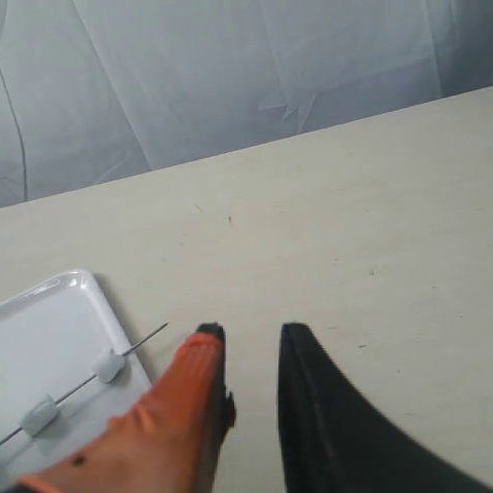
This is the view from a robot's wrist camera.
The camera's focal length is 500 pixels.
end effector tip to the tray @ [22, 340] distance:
15.7in
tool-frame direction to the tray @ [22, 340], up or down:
down
